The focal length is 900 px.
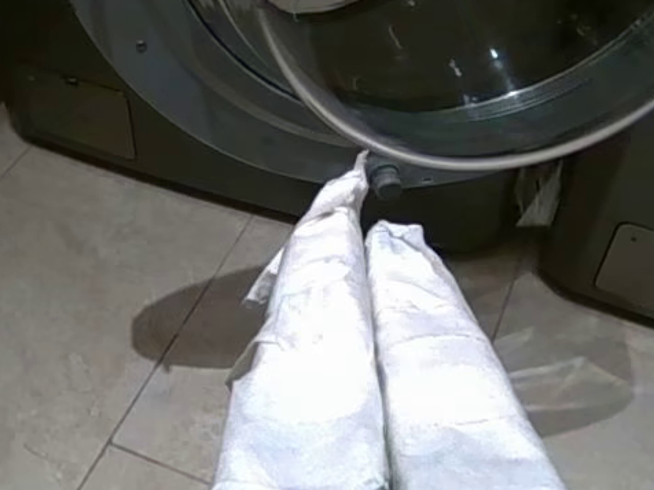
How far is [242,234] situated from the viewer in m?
1.149

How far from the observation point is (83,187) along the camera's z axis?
1.193 m

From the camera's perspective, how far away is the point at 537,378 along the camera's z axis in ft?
3.341

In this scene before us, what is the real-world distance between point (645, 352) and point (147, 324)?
57.8cm

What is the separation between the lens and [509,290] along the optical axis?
43.55 inches

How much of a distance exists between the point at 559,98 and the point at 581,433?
0.461 metres

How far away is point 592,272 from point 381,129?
51.1 centimetres

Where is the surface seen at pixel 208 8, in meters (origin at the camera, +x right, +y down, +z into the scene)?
(-0.080, -0.158, 0.603)

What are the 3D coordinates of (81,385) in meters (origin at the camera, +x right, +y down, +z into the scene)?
(-0.275, 0.156, 0.983)

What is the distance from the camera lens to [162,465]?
0.920 m

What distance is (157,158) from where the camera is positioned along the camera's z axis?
115.5 centimetres

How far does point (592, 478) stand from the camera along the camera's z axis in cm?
93.5

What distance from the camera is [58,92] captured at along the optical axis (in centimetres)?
113.9

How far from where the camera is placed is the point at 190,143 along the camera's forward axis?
111.0 centimetres

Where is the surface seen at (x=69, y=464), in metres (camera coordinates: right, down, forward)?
(-0.270, 0.229, 0.916)

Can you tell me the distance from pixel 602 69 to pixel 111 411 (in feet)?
2.016
